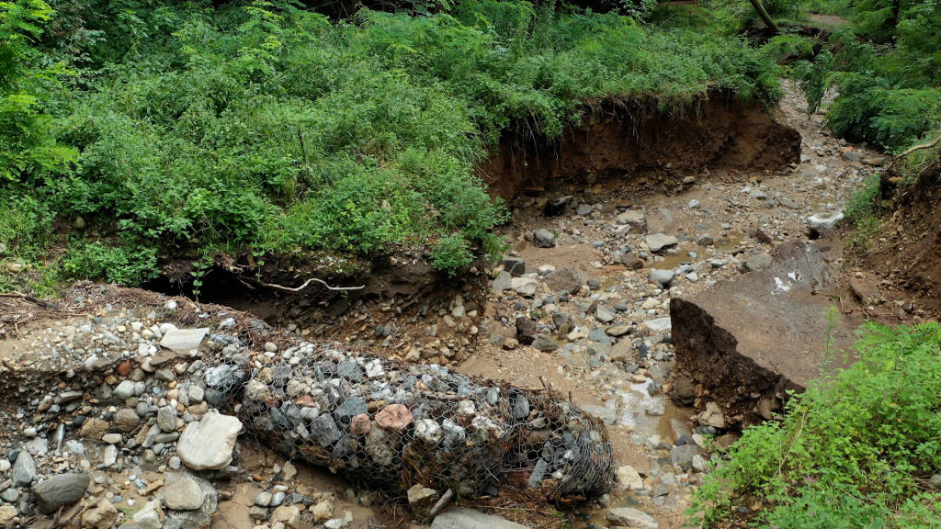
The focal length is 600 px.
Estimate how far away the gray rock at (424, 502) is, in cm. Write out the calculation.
Endpoints: (406, 497), (439, 497)
Real size ~ 18.2 cm
Size in pixels = 439 - 406 = 33 px
Distance from the camera = focal length * real size / size in pixels = 600 * 18.2 / 33 = 330.9 cm
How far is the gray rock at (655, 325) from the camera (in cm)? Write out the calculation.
Endpoints: (642, 323), (670, 319)
Real size ~ 29.4 cm
Size in pixels = sqrt((670 - 642)**2 + (323 - 319)**2) = 28 px
Distance from the camera = focal length * real size / size in pixels = 600 * 29.4 / 28 = 630.0 cm
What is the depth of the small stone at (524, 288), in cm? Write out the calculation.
Endpoints: (510, 286), (538, 286)
Real size ~ 31.5 cm
Size in pixels = 538 - 510 = 28 px
Distance from the camera = focal length * real size / size in pixels = 600 * 31.5 / 28 = 675.0 cm
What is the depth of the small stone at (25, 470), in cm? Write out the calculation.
Endpoints: (24, 450), (24, 485)
Real size ~ 17.2 cm
Size in pixels = 485 - 450 = 35 px
Distance from the camera = focal length * real size / size in pixels = 600 * 17.2 / 35 = 294.9 cm
